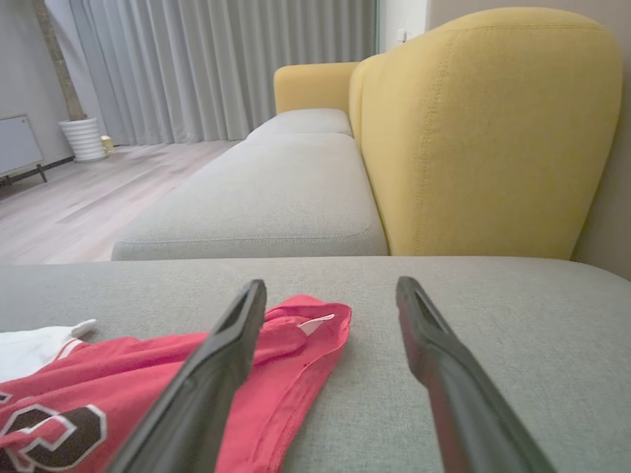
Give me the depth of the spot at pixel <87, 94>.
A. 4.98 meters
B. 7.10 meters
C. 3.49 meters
C
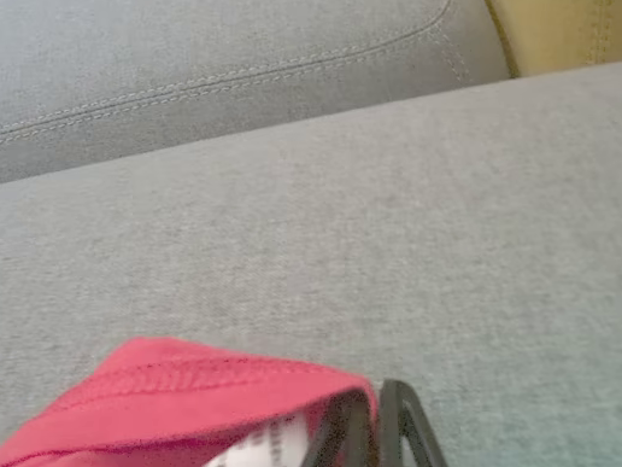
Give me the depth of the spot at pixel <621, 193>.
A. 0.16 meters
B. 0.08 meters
A
